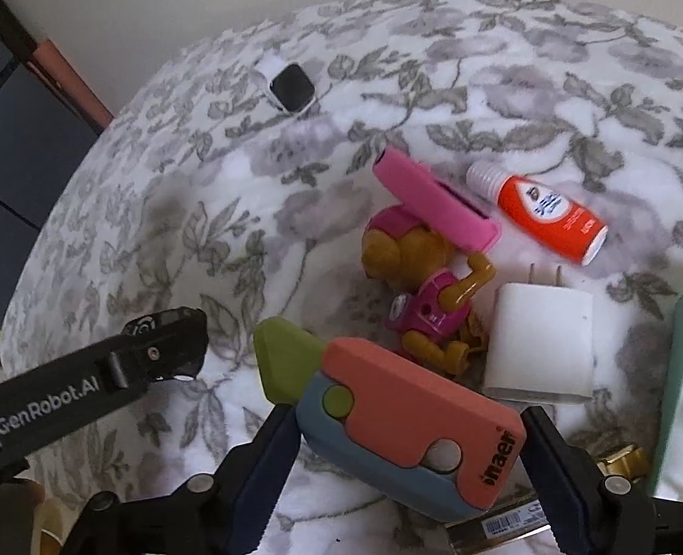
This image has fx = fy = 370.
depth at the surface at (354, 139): 9.4 inches
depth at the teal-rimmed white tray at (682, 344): 3.8 inches
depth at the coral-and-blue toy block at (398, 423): 4.1 inches
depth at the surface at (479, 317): 6.1 inches
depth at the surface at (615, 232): 5.7 inches
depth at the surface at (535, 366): 4.5 inches
